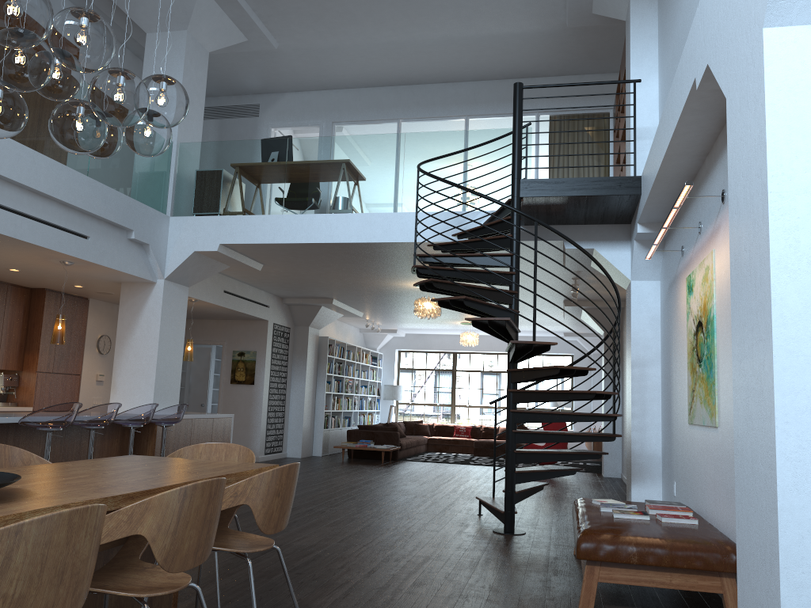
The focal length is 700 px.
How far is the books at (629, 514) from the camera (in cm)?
461.8
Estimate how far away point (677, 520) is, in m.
4.513
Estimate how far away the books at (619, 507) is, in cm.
488.7
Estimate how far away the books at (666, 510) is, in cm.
485.2
